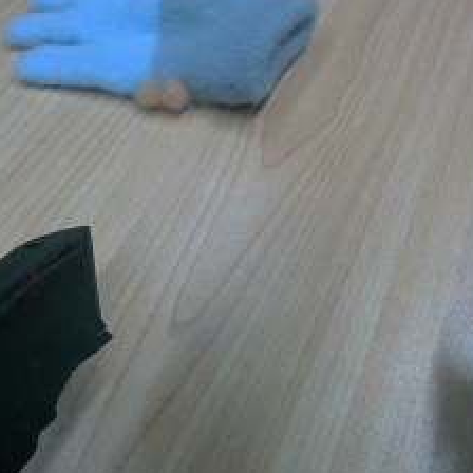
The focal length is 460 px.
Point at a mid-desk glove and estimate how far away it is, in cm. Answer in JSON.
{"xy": [174, 43], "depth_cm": 16.6}
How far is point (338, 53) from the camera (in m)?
0.18
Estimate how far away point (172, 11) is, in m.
0.17
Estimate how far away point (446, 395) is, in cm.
10.6
